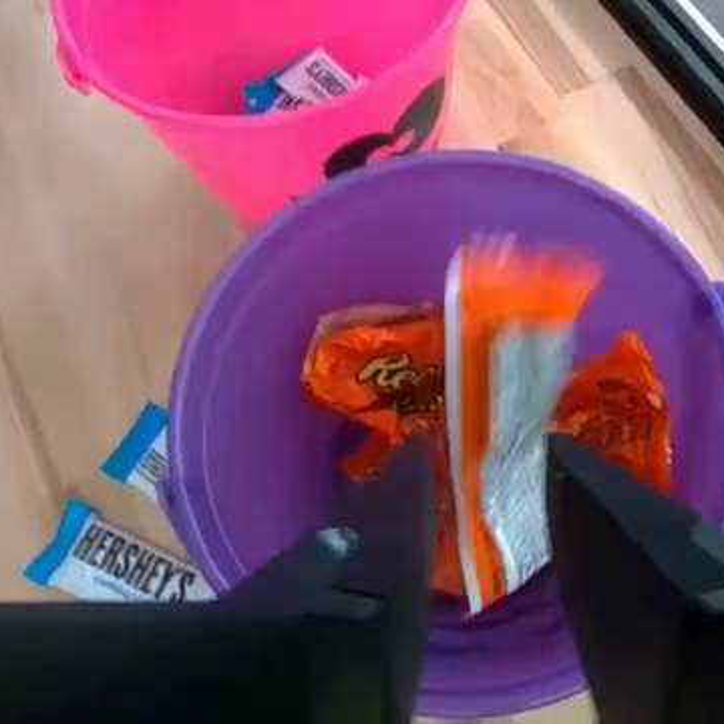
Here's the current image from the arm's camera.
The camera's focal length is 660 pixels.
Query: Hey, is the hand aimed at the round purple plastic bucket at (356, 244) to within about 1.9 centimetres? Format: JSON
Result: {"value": false}
